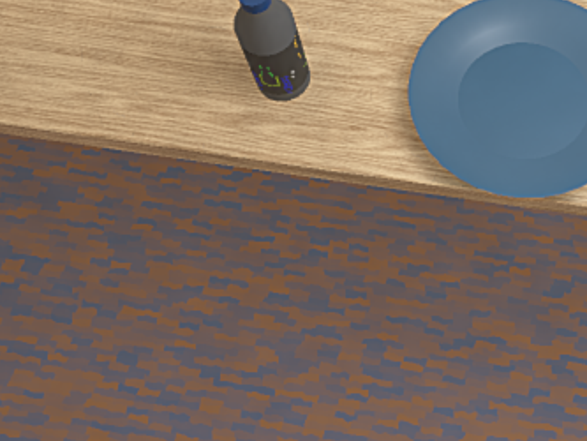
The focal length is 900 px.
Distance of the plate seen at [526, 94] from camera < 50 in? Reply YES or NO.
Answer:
YES.
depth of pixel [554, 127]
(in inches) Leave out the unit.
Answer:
36.2
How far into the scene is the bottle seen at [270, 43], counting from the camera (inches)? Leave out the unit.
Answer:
34.8
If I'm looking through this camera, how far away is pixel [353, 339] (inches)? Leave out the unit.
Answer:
60.6
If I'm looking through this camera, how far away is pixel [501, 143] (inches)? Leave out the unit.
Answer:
36.3
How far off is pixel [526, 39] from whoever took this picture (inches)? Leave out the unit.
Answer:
37.8
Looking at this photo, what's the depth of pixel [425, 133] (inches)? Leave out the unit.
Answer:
36.3
